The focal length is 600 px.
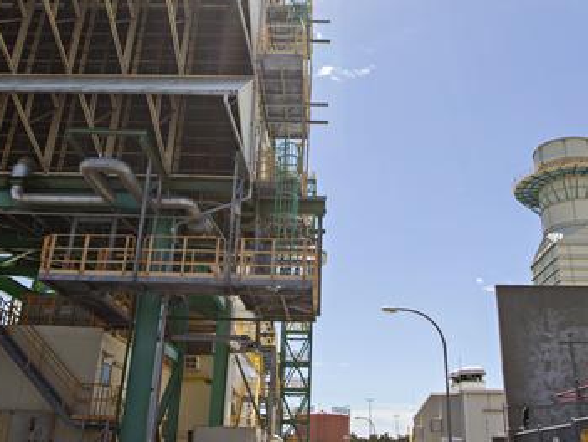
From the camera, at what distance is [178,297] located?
88.1 feet

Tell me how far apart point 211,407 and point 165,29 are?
60.2 feet

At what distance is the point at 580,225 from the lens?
50.7 m

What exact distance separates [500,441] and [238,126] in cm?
1553

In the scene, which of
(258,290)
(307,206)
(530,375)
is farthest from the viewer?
(307,206)

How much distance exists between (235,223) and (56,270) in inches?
255

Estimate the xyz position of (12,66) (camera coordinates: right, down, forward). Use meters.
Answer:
(-11.16, -6.26, 25.12)

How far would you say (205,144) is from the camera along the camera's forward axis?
85.4 feet

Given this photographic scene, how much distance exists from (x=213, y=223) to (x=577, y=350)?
14637 mm

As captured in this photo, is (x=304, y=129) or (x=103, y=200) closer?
(x=103, y=200)

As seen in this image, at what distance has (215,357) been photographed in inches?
1258

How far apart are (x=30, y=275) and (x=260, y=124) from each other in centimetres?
1460

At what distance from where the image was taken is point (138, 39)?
84.4 feet

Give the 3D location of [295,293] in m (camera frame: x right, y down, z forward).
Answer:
(0.12, 2.68, 22.90)

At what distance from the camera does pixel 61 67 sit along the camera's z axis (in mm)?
26224

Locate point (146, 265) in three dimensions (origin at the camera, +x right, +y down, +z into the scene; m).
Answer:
(-5.42, 1.60, 23.44)

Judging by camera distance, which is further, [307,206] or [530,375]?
[307,206]

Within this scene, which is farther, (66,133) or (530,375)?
(66,133)

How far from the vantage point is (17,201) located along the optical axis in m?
25.2

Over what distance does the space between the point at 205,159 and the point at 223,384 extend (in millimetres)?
12442

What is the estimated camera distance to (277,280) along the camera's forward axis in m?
22.0

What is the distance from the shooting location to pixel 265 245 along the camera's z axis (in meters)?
29.8

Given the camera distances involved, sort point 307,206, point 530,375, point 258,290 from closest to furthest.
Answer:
point 530,375
point 258,290
point 307,206
